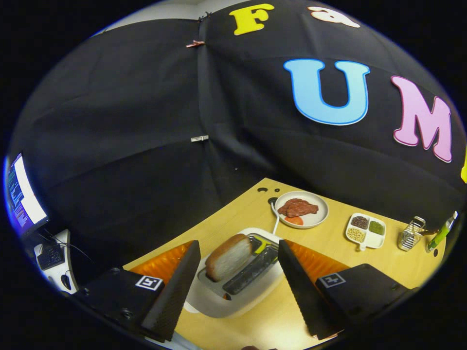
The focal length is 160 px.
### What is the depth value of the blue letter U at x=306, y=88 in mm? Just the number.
483

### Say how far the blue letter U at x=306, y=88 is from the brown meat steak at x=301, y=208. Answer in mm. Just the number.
541

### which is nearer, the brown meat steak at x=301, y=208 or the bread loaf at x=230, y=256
bread loaf

